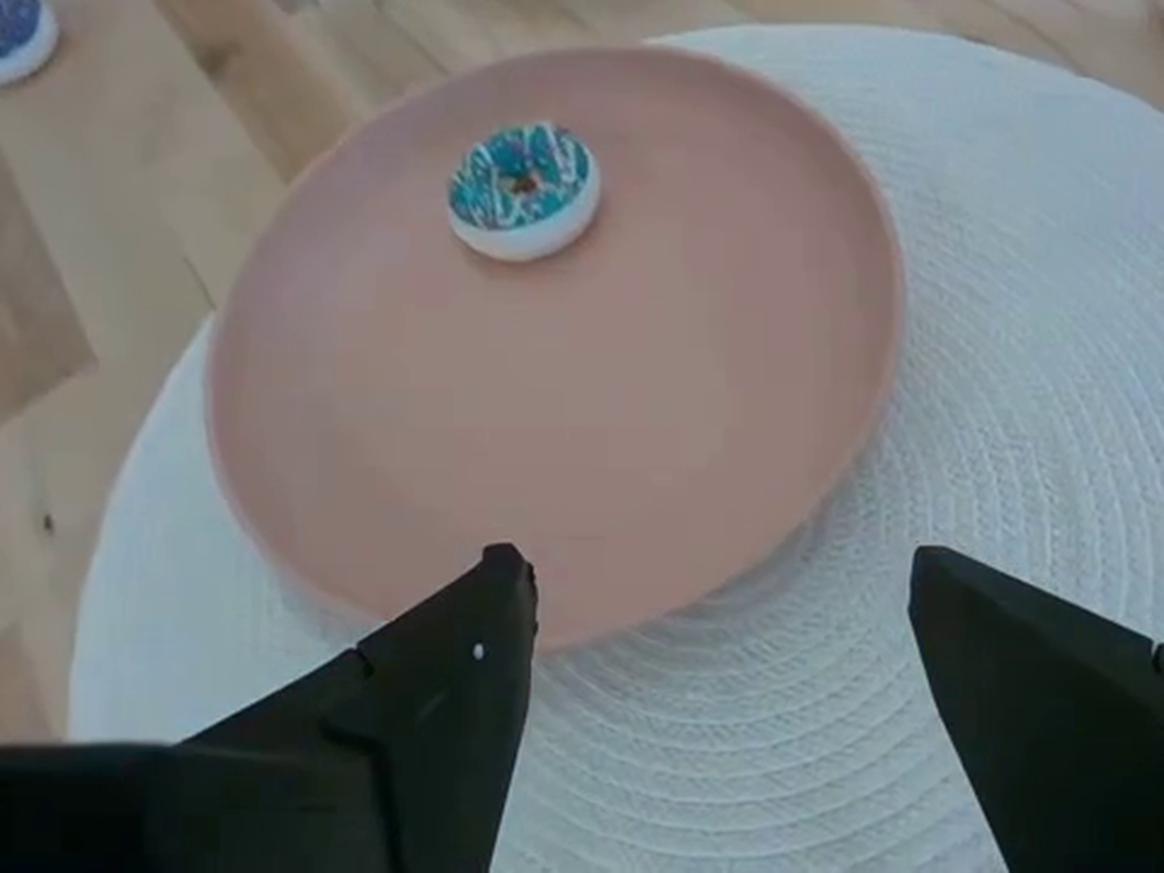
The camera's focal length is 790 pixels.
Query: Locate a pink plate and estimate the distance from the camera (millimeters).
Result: 672,389, 222 millimetres
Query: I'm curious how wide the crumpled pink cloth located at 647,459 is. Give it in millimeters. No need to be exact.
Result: Crumpled pink cloth not found.
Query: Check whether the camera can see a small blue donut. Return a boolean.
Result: True
